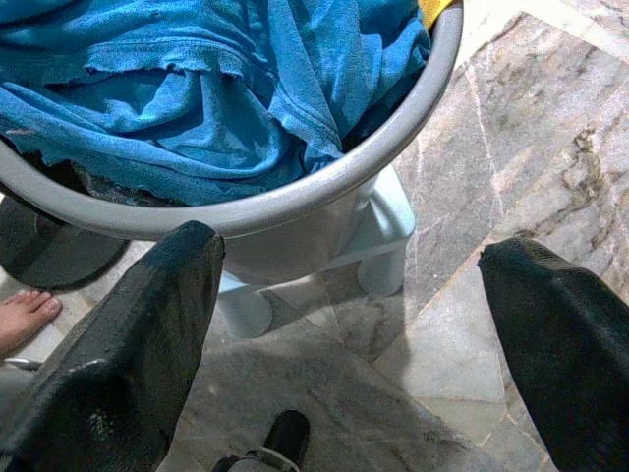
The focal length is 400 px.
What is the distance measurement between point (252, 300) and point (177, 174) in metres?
0.46

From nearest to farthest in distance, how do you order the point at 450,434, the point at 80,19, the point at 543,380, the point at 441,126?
the point at 543,380
the point at 80,19
the point at 450,434
the point at 441,126

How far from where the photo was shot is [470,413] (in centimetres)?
71.0

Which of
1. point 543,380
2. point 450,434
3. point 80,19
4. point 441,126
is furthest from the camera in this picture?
point 441,126

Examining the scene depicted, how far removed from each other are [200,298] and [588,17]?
4.175 ft

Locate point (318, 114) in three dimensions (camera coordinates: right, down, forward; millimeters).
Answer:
(2, -64, 214)

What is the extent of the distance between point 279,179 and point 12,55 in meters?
0.15

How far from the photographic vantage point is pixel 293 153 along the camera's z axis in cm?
23.7

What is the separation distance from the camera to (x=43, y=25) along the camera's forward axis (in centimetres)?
19.8

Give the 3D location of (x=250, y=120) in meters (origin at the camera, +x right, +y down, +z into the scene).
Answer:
(-0.035, -0.061, 0.216)

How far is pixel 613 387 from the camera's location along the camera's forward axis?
0.06 metres

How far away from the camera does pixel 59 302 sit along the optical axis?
0.79m

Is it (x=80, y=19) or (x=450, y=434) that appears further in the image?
(x=450, y=434)

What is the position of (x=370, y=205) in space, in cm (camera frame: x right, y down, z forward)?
(7.6, -3.8, 54.3)

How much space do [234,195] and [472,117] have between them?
32.52 inches

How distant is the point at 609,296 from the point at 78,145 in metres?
0.22

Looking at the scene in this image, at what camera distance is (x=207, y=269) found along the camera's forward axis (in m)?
0.09

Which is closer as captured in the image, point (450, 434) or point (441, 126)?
point (450, 434)

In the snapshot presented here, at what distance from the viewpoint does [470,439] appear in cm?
69.9

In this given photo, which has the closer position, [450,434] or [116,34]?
[116,34]

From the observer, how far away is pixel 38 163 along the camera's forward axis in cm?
21.8

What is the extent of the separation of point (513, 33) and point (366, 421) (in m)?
0.96

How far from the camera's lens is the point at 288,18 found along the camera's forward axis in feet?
0.65
